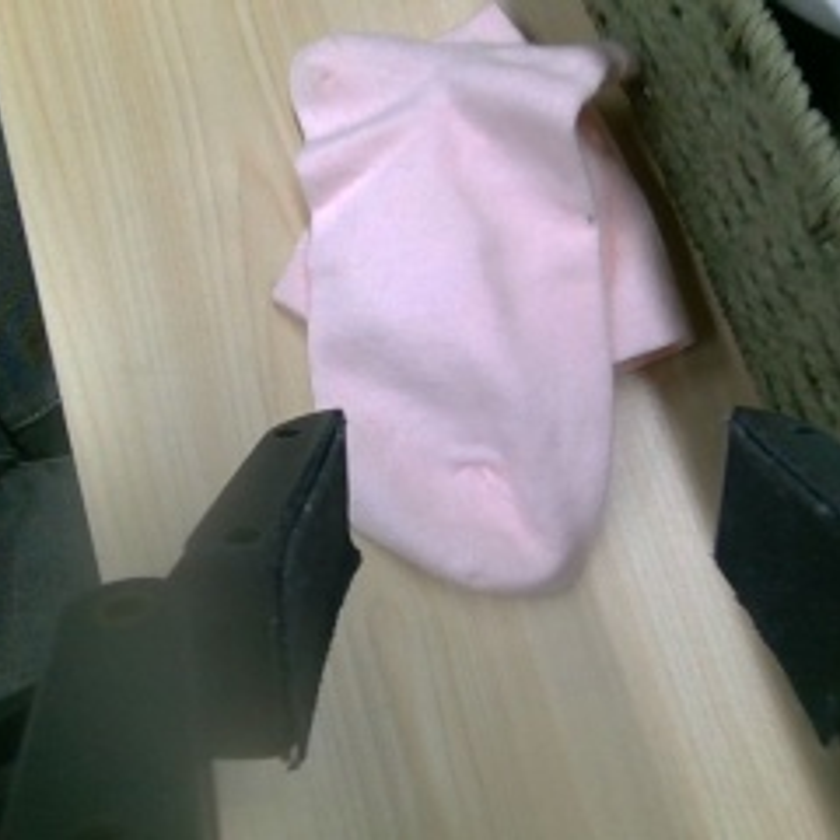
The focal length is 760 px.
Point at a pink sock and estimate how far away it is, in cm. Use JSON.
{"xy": [474, 295], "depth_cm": 21.3}
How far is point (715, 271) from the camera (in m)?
0.198
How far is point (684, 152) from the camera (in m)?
0.190
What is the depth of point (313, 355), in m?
0.215
